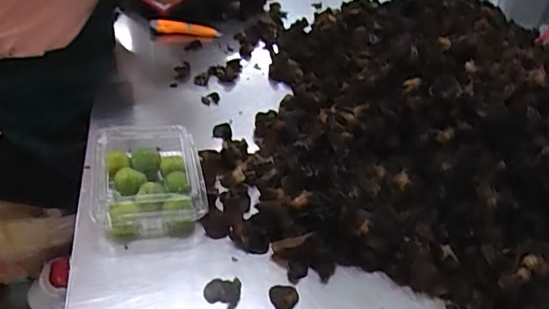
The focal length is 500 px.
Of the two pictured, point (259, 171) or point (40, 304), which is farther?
point (40, 304)

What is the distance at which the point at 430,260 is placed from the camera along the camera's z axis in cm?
57.4

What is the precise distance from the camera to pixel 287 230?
579 millimetres

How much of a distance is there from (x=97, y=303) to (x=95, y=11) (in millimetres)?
500

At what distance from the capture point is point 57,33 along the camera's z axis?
0.788 meters

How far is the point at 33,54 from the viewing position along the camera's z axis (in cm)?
77.6

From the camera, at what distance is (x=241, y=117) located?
0.848 meters

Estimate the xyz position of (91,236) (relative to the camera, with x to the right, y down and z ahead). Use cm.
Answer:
(-21.1, 9.4, 57.3)

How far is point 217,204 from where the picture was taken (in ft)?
2.074

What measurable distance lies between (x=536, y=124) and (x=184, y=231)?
443 mm

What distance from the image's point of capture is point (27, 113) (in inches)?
32.84

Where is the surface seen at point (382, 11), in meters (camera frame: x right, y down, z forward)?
(0.234, -0.309, 1.076)

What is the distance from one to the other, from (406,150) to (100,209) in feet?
1.272

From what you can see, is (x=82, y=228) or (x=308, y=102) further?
(x=308, y=102)

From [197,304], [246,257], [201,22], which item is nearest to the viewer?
[197,304]

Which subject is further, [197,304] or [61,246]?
[61,246]

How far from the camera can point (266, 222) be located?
600mm

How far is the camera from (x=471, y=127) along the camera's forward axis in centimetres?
62.8

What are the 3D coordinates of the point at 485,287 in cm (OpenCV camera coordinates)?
(23.1, 14.6, 54.4)

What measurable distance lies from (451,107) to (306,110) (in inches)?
9.25

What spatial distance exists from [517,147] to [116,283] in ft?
1.600

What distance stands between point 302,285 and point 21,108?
574 mm

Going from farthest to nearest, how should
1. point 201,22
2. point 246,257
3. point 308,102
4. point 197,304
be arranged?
1. point 201,22
2. point 308,102
3. point 246,257
4. point 197,304
